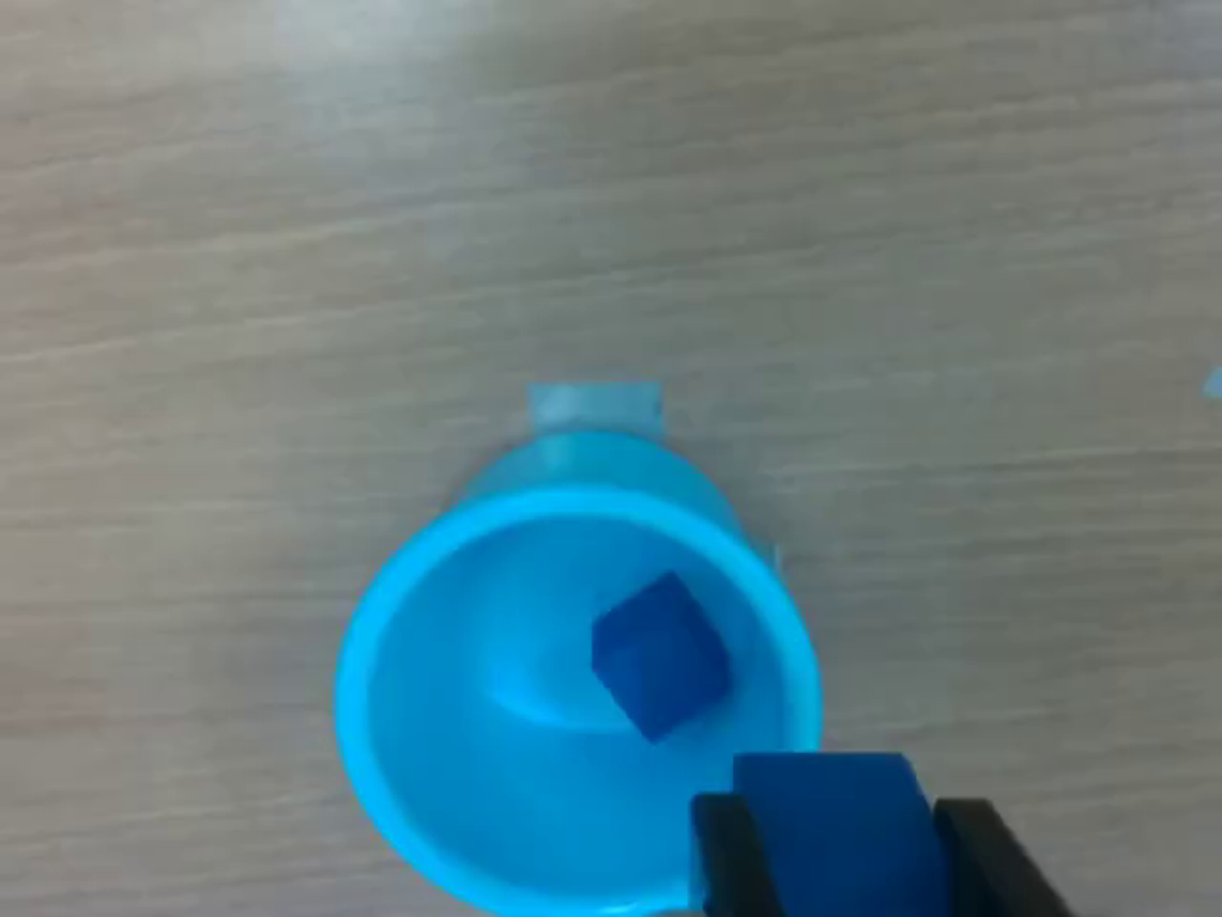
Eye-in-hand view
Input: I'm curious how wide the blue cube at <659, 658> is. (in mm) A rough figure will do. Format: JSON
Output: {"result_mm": 30}
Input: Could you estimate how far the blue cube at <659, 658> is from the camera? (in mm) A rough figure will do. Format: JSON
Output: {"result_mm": 287}
